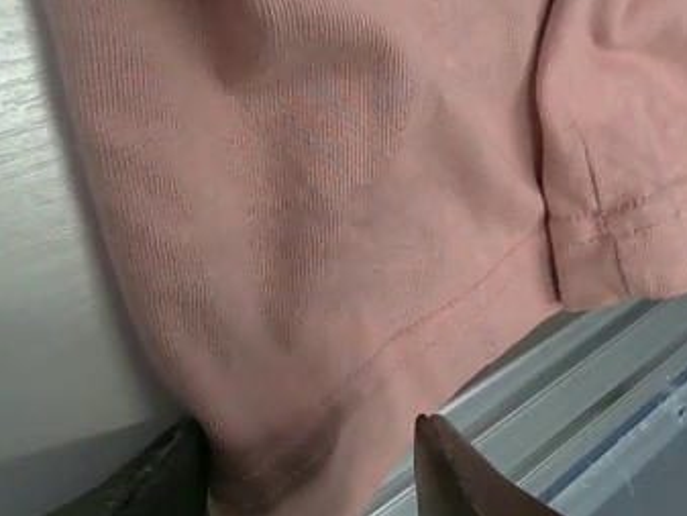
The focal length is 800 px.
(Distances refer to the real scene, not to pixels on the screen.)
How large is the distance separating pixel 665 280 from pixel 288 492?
107 millimetres

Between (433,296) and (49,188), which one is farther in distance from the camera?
(433,296)

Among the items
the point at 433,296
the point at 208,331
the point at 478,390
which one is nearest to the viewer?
the point at 208,331

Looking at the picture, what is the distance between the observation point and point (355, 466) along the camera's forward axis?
0.525 ft

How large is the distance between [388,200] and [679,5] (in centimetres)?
10.8

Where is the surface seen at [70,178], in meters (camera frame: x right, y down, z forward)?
(-0.040, -0.012, 0.118)

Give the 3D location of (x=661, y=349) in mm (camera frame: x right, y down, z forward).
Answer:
(116, 34, 286)

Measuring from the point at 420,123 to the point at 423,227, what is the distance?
0.027 m

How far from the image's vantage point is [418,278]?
0.169m

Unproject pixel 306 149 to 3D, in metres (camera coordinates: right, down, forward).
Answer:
(-0.006, -0.018, 0.132)

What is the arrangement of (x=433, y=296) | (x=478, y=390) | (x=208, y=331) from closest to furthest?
(x=208, y=331)
(x=433, y=296)
(x=478, y=390)

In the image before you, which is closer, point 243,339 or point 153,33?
point 153,33

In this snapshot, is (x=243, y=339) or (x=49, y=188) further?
(x=243, y=339)

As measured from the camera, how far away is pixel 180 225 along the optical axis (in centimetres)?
12.8

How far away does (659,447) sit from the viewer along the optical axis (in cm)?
30.5

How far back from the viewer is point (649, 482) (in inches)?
12.27

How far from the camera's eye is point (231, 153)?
13.1 cm

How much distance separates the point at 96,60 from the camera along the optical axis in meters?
0.113

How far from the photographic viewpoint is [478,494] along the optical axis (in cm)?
10.2

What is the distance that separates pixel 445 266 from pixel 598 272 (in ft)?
0.153

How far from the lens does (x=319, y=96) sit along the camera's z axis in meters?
0.128

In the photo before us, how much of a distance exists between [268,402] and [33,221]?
0.055m
